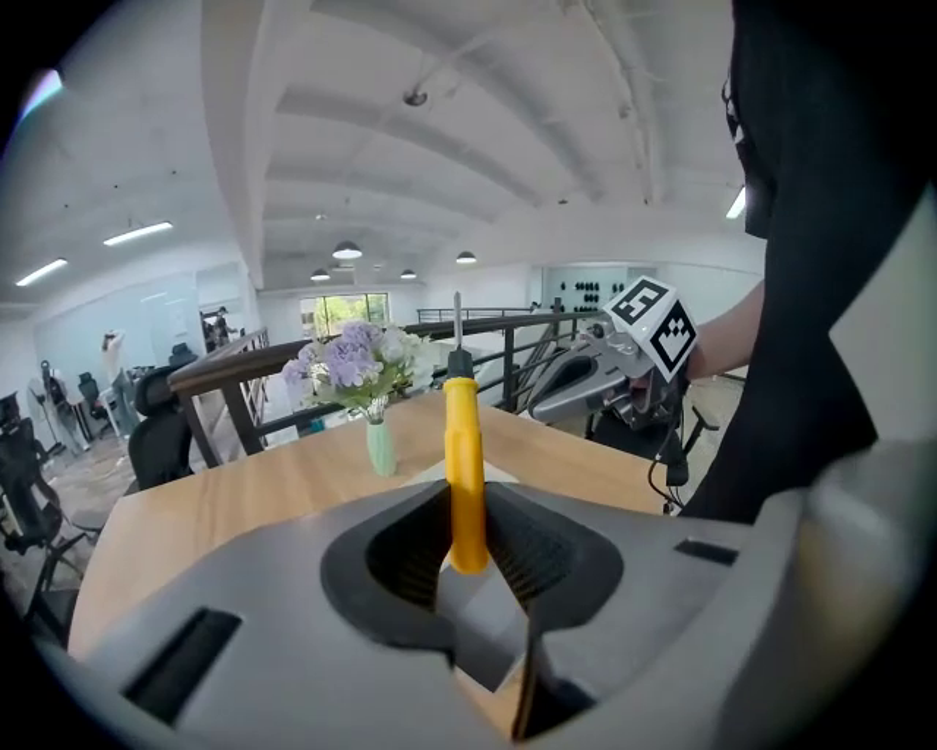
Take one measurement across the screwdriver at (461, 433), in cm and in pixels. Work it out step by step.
Actual size ≈ 1.9 cm
Opposite edges: (446, 434), (481, 432)
Apparent size = √((481 - 446)² + (434 - 432)²) = 35 px
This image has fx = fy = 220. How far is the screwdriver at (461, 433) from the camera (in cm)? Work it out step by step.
Distance from the camera = focal length · actual size / apparent size = 220 · 1.9 / 35 = 11.9 cm
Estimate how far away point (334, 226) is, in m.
3.800
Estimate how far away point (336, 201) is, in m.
3.060
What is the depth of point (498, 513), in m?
0.094
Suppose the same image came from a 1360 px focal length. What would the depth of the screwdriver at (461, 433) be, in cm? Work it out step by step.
Distance from the camera = focal length · actual size / apparent size = 1360 · 1.9 / 35 = 73.8 cm
